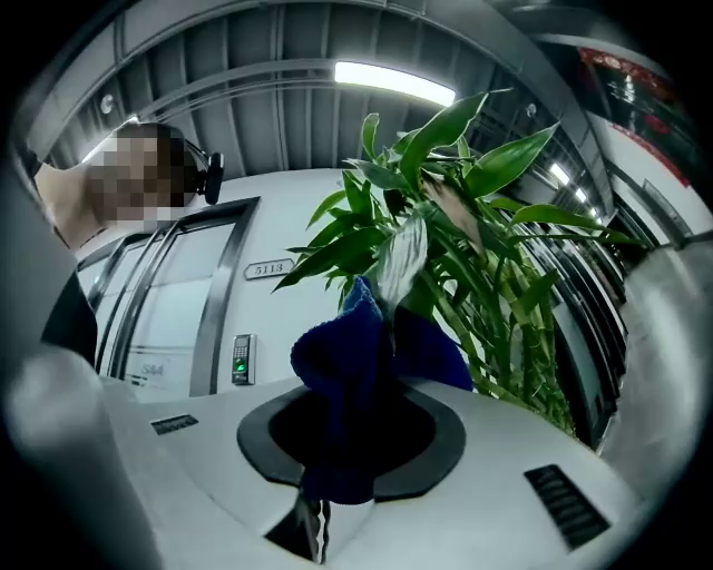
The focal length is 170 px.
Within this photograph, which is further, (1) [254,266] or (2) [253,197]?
(2) [253,197]

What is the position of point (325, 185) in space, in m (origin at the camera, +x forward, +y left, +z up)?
(1.430, 0.283, 0.935)

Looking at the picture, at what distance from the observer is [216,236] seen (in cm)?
102.0

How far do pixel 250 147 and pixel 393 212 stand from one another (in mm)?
2084

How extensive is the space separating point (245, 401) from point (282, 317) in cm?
66.1

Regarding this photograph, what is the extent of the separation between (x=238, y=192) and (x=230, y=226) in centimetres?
55.0

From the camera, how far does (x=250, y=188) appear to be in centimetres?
137.0

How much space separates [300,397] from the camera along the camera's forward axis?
67mm

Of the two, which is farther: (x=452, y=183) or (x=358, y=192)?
(x=358, y=192)

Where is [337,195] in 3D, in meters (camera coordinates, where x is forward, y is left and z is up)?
(0.497, 0.061, 0.286)

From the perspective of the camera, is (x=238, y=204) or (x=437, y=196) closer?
(x=437, y=196)

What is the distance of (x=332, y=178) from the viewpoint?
1.547 m

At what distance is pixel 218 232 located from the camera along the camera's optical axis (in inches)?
41.40

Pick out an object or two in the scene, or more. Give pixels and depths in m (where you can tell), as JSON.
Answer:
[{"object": "plant", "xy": [469, 224]}, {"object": "numbered door plate", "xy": [266, 268], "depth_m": 0.800}, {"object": "cloth", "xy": [344, 366], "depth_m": 0.079}]

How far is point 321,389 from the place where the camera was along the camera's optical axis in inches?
2.95

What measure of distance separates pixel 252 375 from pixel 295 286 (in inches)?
16.29

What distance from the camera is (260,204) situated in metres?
1.181

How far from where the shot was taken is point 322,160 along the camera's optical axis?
1.681 m
